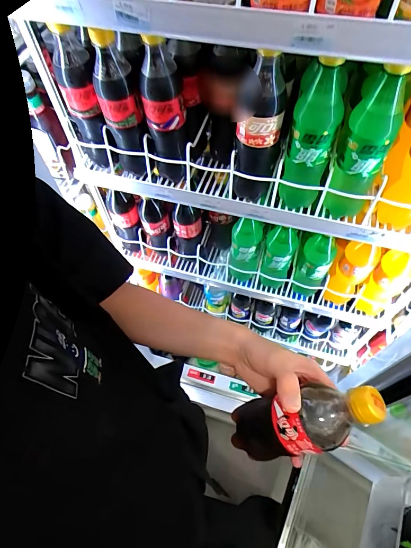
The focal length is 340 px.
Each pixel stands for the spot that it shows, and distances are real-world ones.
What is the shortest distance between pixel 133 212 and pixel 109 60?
0.335 metres

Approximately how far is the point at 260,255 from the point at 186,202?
0.740 ft

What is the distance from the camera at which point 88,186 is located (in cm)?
68.7

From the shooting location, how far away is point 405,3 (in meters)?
0.308

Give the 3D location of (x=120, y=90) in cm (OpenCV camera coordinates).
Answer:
(-11.8, -25.4, 46.7)

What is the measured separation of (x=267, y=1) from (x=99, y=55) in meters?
0.222

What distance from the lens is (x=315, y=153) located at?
17.80 inches

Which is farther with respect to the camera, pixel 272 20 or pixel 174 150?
pixel 174 150

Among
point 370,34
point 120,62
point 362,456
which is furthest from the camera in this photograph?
point 362,456

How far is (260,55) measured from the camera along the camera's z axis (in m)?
0.380

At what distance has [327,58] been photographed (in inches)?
13.63

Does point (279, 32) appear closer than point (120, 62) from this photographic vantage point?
Yes

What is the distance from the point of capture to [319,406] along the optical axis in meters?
0.311

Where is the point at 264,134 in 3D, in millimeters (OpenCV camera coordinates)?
(80, -189, 455)

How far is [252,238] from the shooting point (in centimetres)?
67.5

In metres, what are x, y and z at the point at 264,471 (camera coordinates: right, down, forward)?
(0.217, 0.724, 1.233)

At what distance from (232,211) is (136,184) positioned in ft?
0.574

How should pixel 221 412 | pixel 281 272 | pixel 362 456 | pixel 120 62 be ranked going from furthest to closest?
1. pixel 221 412
2. pixel 362 456
3. pixel 281 272
4. pixel 120 62

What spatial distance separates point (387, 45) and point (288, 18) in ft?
0.312

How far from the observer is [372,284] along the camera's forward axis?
70.3cm

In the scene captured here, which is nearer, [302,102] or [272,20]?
[272,20]

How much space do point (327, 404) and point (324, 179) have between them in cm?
33.3

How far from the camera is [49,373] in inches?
10.70
